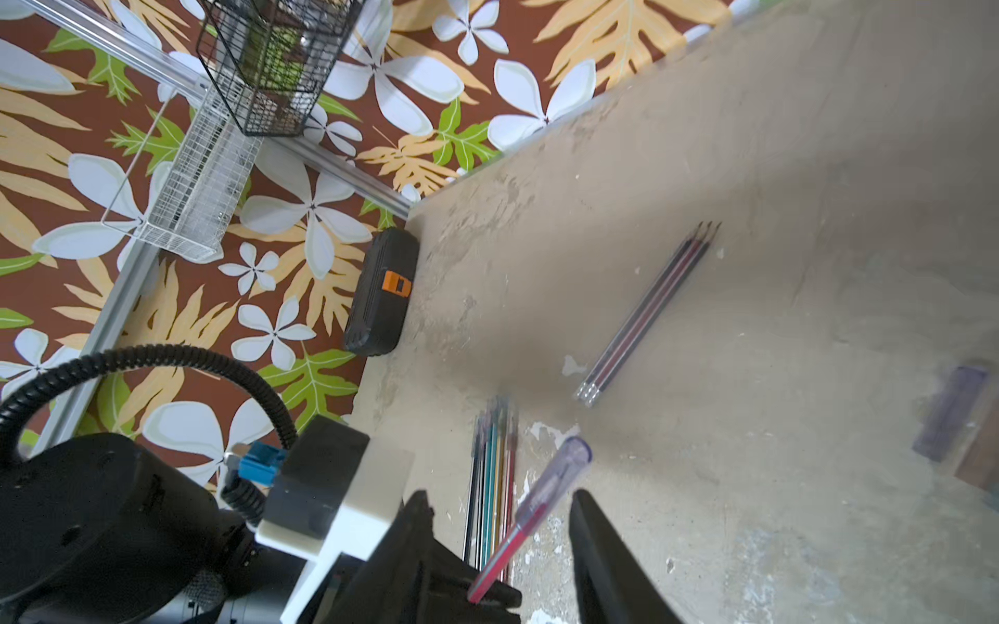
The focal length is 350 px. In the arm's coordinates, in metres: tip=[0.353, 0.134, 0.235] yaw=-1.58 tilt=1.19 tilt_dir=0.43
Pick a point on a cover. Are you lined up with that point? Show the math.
Cover: pixel (558, 476)
Going straight down, the gripper lands at: (745, 527)
Offset right in the image ≈ -0.001 m
Offset up in the image ≈ 0.011 m
Image right, in the arm's axes = (cos(yaw), sin(yaw)) = (cos(-1.58), sin(-1.58)) = (-0.009, -1.000)
Image up, in the arm's axes = (-sin(yaw), cos(yaw)) = (1.000, -0.009)
Move = offset right × image right + offset up × image up = -0.001 × (-0.009, -1.000) + 0.011 × (1.000, -0.009) = (0.011, 0.001) m
Goal = tip + move = (0.353, 0.134) + (0.011, 0.001) = (0.364, 0.135) m
Length of the move = √(0.011² + 0.001²) = 0.011 m
Lined up (within 0.02 m)? 0.011 < 0.02, so yes
